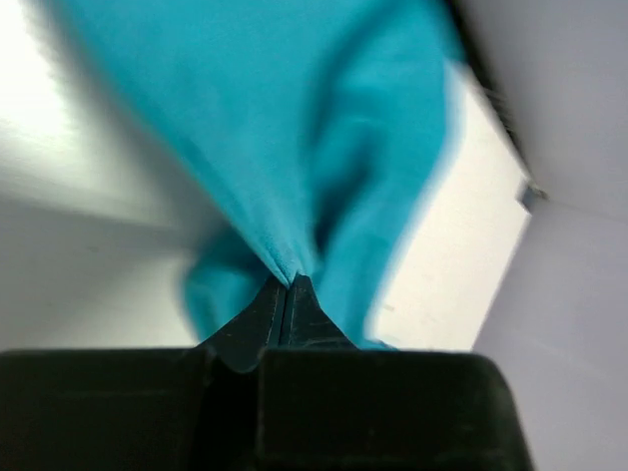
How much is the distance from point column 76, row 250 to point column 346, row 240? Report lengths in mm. Around 153 mm.
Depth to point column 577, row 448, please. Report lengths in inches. Around 25.4 in.
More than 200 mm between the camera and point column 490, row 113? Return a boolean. True
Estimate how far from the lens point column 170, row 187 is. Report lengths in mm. Around 176 mm.
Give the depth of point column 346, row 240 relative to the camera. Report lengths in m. Around 0.254 m.
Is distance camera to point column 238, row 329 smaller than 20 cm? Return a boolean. True
